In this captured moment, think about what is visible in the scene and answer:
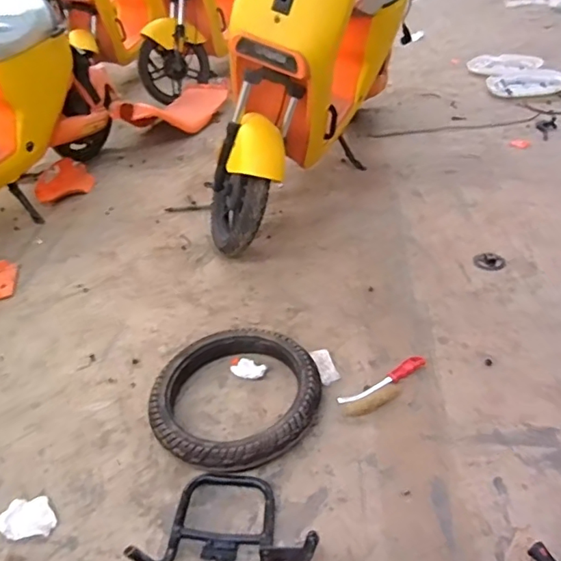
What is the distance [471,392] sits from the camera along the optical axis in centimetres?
107.1

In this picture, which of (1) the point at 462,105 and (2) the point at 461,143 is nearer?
(2) the point at 461,143

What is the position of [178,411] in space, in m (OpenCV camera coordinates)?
(-0.220, 0.281, 1.098)

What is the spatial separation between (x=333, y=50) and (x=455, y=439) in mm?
994

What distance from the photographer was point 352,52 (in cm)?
171.2

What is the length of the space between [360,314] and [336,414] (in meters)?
0.309

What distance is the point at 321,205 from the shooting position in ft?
5.618

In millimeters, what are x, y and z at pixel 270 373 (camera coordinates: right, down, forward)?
(-23, 215, 1175)

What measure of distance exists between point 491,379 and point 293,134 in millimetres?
872

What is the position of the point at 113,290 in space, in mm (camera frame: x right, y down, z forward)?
(-478, 28, 1461)

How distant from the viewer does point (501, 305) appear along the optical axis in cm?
126.4

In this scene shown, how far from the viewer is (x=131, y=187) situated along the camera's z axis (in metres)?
1.944

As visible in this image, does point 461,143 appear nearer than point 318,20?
No

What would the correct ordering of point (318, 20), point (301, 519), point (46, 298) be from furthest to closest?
1. point (46, 298)
2. point (318, 20)
3. point (301, 519)

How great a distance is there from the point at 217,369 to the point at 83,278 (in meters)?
0.569

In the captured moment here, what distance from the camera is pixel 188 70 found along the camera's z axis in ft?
8.356

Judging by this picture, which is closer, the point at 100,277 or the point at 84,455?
the point at 84,455

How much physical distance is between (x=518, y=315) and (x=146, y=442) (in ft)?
2.983

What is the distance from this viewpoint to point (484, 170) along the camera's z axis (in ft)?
5.899

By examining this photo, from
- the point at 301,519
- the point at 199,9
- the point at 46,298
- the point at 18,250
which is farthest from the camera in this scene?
the point at 199,9

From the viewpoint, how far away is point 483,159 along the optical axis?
1847 millimetres

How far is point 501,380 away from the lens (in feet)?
3.571

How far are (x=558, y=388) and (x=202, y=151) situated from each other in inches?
63.71
